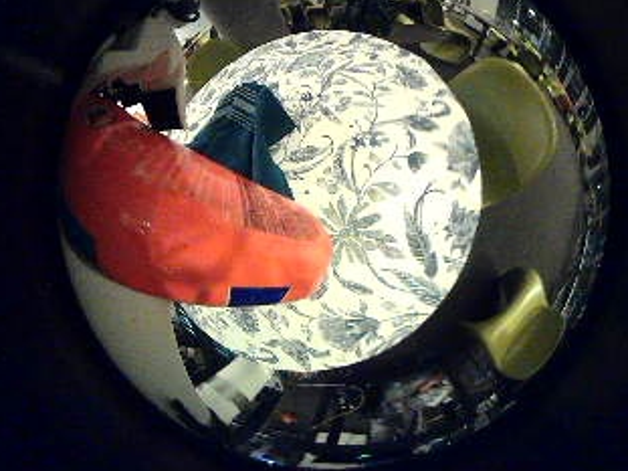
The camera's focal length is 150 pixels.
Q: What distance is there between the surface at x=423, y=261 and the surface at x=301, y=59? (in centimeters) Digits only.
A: 51.2
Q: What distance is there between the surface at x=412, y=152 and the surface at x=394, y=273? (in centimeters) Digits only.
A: 18.0
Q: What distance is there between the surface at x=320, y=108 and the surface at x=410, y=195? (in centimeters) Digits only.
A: 21.9
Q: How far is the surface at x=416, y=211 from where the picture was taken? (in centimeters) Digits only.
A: 18.0
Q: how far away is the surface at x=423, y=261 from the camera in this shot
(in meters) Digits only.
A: 0.181
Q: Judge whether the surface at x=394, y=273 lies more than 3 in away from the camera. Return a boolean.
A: True
